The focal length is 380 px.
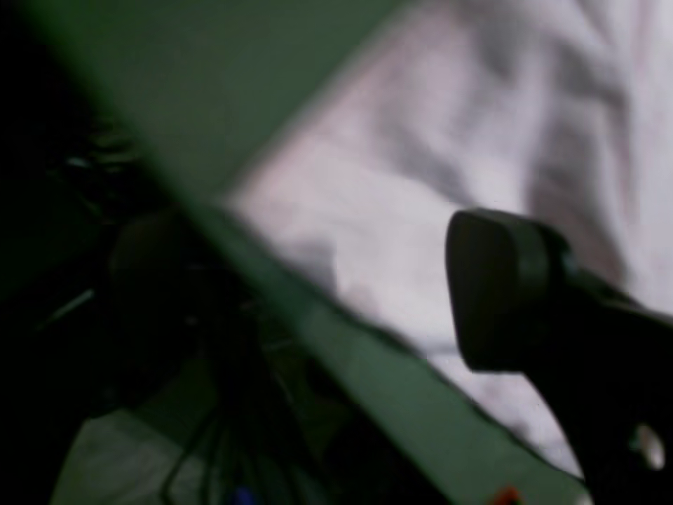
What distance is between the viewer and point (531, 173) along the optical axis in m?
0.176

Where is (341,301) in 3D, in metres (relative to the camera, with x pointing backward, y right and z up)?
(-0.158, 0.002, -0.020)

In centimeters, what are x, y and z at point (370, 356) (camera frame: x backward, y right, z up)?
(-17.5, 1.5, -4.8)

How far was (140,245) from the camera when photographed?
0.078 metres

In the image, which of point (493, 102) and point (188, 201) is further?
point (493, 102)

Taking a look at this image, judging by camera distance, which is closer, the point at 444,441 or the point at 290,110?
the point at 290,110

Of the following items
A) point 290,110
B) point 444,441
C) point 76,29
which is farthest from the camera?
point 444,441

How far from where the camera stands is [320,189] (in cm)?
14.1

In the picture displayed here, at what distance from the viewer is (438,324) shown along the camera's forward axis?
18.3 centimetres

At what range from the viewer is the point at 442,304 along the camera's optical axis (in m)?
0.181

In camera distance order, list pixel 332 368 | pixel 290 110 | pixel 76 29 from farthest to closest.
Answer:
pixel 332 368
pixel 290 110
pixel 76 29

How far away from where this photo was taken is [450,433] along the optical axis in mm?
213

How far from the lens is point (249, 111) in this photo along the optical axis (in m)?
0.126

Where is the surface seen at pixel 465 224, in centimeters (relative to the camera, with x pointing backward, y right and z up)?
(-8.8, 2.9, 0.6)

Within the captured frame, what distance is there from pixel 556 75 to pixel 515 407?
0.590 feet

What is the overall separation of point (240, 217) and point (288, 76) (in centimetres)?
5.0

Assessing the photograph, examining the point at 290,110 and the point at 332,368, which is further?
the point at 332,368

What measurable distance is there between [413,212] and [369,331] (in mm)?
56

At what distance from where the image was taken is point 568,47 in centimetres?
15.8

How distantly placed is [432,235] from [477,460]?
152mm

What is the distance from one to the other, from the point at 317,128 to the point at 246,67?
0.030m

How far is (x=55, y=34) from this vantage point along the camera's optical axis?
0.100 m

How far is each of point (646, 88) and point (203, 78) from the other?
0.734 ft
